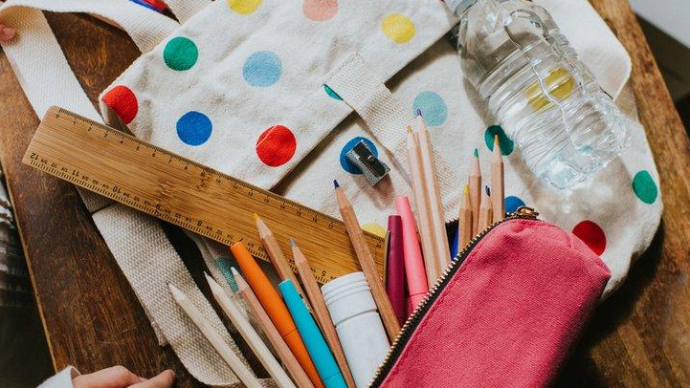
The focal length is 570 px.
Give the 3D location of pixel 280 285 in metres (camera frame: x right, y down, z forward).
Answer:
(-0.05, 0.07, 0.44)

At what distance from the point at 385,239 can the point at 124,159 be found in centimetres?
22

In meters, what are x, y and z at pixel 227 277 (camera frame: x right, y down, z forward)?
(-0.10, 0.07, 0.47)

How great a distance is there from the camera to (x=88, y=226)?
48 centimetres

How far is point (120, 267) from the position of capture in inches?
18.5

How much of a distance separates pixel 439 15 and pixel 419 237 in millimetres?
202

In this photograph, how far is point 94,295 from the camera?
0.48 metres

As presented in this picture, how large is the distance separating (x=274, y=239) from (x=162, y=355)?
141mm

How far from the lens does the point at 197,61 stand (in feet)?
1.56

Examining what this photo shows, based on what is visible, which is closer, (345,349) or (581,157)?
(345,349)

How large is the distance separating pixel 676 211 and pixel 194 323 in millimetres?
441

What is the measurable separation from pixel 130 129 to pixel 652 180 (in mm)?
451

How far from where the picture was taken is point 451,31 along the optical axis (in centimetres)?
52

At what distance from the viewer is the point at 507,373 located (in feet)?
1.31

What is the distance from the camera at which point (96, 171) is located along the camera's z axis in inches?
17.5

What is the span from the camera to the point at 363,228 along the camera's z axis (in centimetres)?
48

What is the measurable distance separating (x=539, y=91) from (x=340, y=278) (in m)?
0.25

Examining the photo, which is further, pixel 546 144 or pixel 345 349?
pixel 546 144

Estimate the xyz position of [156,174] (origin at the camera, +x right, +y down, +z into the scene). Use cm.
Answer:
(-15, -2, 45)

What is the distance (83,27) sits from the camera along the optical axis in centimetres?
51
